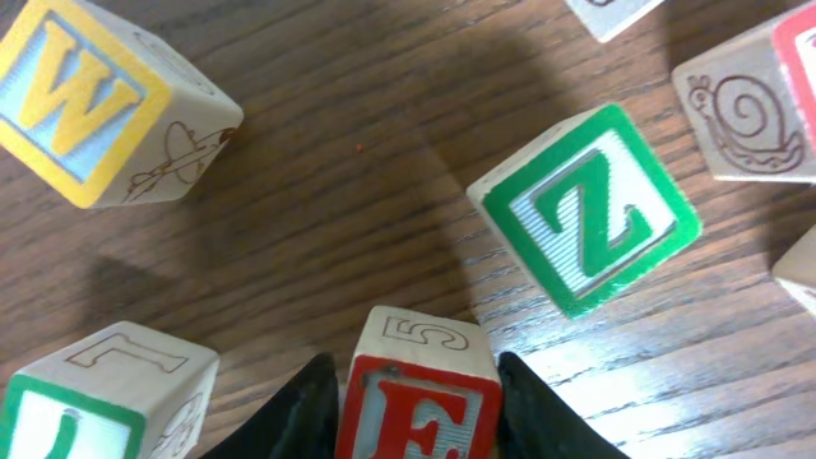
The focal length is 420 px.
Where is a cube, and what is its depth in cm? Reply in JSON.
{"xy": [423, 397], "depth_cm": 7.8}
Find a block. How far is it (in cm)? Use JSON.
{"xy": [120, 121], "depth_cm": 7.5}
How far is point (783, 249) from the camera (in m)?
0.103
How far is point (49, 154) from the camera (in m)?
0.077
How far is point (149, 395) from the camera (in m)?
0.088
